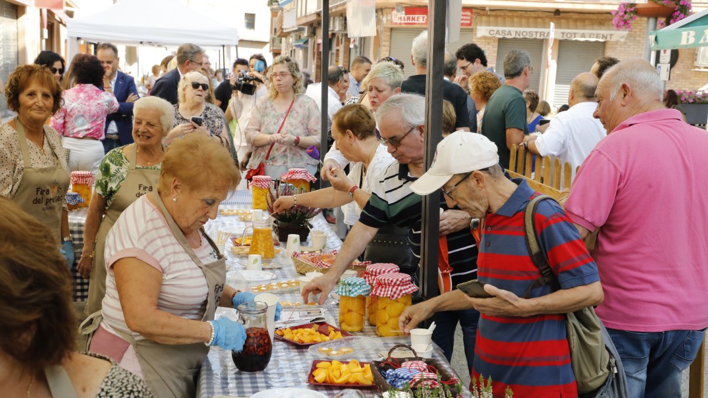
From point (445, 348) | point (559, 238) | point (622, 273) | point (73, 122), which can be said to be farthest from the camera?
point (73, 122)

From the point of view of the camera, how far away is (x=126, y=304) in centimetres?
211

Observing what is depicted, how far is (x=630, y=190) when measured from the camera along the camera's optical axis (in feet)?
8.35

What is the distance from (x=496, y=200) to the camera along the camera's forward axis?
7.39 feet

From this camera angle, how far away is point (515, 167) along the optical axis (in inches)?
244

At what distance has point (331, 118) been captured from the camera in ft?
23.7

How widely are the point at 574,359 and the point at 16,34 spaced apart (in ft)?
63.6

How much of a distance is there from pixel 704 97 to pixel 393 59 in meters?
5.72

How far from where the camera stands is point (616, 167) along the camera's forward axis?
8.39 ft

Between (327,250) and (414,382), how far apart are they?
2.03 m

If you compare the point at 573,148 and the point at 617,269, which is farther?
the point at 573,148

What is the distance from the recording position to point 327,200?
419cm

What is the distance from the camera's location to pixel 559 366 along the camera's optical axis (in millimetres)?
2205

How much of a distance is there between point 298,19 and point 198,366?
2944 centimetres

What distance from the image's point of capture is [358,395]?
2023mm

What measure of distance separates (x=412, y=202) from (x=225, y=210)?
7.64 feet

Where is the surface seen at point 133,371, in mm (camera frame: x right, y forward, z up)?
(-715, 2221, -559)

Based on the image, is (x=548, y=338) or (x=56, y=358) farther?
(x=548, y=338)

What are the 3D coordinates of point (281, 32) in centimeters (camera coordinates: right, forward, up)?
(-421, 3956, 965)

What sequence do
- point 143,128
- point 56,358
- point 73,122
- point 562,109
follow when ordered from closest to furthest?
point 56,358
point 143,128
point 73,122
point 562,109

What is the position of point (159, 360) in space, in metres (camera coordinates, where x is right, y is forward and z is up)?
(-0.63, 2.22, -0.53)

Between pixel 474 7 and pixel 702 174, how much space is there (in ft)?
59.8

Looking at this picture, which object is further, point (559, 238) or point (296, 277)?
point (296, 277)
